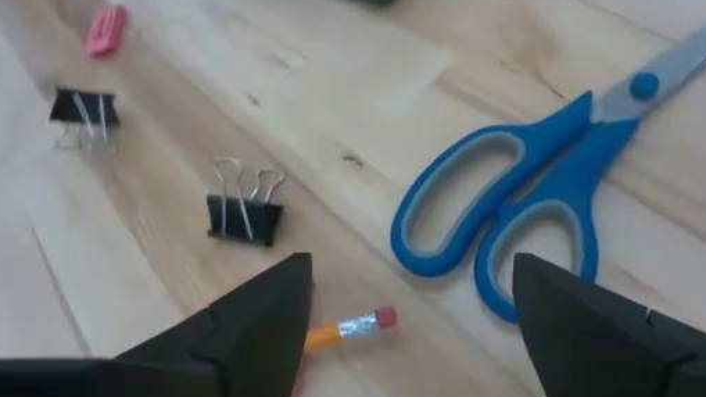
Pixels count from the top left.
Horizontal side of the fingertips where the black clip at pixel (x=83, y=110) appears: left
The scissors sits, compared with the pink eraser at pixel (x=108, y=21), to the right in the photo.
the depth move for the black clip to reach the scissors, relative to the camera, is closer
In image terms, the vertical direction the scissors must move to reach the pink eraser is up.
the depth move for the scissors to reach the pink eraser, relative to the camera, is farther
